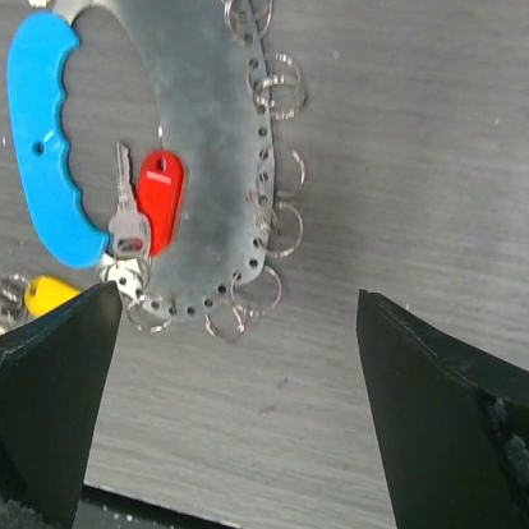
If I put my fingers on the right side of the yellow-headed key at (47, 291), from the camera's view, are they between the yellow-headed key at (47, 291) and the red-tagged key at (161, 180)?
Yes
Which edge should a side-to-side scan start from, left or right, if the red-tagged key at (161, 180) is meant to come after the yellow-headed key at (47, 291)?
Left
